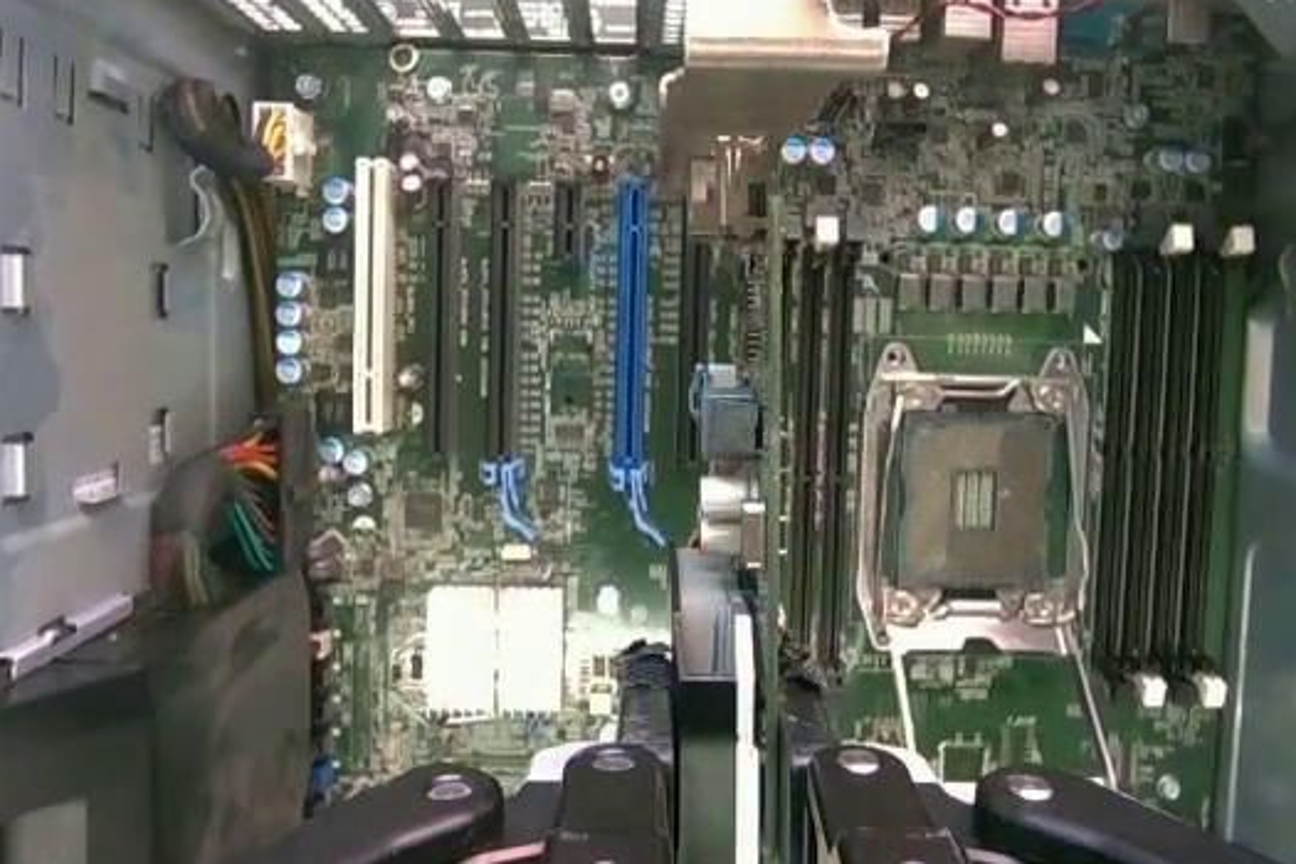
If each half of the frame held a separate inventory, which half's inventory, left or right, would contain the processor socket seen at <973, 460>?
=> Right
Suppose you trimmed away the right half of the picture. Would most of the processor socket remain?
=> No
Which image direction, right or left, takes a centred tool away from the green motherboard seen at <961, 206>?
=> Left
